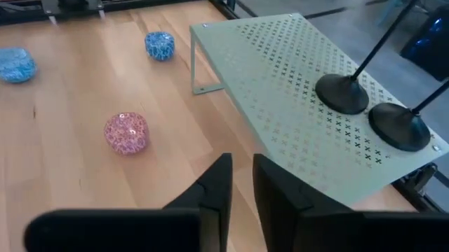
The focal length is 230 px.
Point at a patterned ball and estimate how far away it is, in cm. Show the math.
Position in the image: (17, 65)
Edge pixels: (18, 47), (18, 82)
Size in pixels = 82 − 47 = 35 px
True size ≈ 6.3 cm
Distance = focal length × true size ÷ size in pixels = 230 × 6.3 ÷ 35 = 41.4 cm
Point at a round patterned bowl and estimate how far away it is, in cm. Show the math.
Position in the image: (159, 40)
Edge pixels: (159, 31), (159, 60)
Size in pixels = 60 − 31 = 29 px
True size ≈ 6.4 cm
Distance = focal length × true size ÷ size in pixels = 230 × 6.4 ÷ 29 = 50.8 cm
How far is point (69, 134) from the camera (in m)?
0.362
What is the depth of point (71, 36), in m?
0.509
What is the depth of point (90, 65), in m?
0.462
